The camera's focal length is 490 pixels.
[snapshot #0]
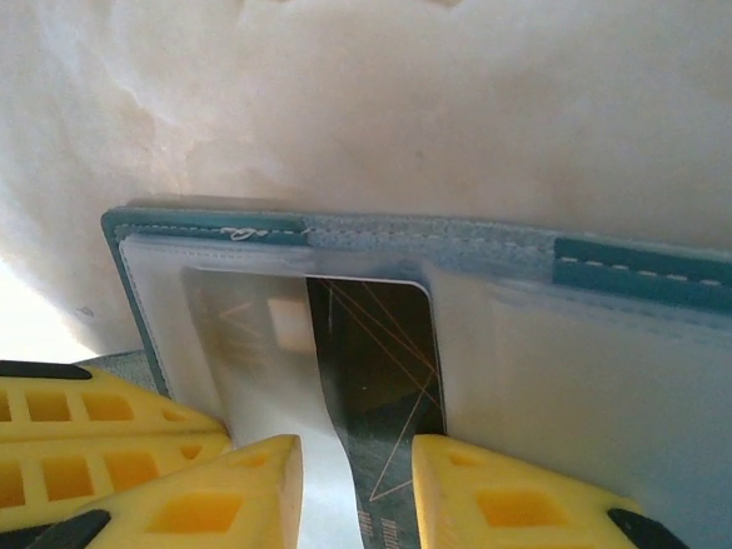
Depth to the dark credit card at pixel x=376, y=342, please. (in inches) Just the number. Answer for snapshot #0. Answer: 3.5
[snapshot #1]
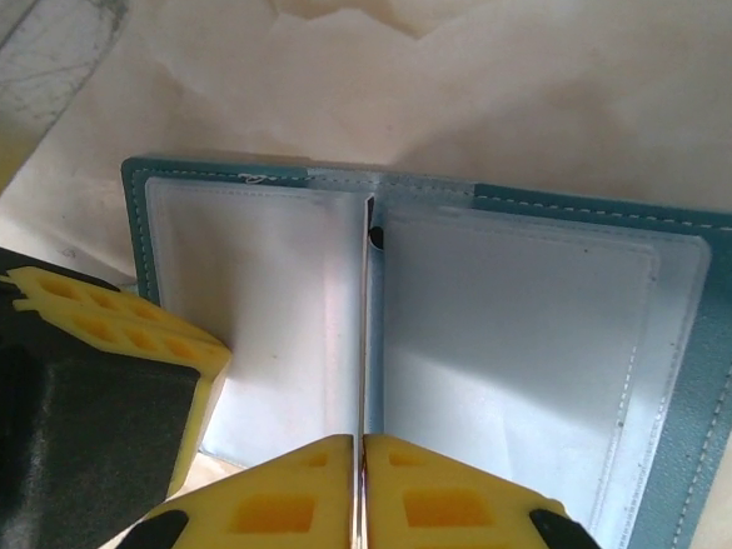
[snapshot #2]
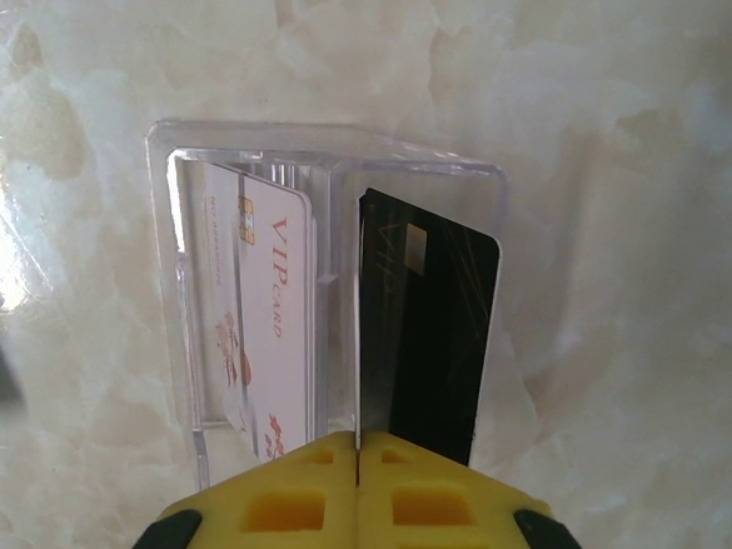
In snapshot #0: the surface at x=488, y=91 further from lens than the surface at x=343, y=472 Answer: No
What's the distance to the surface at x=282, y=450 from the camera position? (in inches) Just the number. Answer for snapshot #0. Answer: 3.2
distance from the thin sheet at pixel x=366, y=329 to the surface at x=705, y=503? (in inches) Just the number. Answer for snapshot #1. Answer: 3.8
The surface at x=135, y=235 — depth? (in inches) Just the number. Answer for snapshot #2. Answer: 5.9
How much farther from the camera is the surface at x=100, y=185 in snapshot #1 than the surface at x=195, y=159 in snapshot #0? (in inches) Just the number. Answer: 2.1
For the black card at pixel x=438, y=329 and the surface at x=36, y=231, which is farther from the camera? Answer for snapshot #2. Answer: surface at x=36, y=231
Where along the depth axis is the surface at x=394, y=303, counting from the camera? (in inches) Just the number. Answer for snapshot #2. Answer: 4.9
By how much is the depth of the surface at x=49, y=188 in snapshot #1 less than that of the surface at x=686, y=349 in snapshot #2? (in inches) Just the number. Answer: 1.2
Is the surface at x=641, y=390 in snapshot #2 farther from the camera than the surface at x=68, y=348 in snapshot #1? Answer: Yes
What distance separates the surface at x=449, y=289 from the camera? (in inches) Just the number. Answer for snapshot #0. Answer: 3.0
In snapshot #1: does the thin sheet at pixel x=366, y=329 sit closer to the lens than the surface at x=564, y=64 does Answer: No
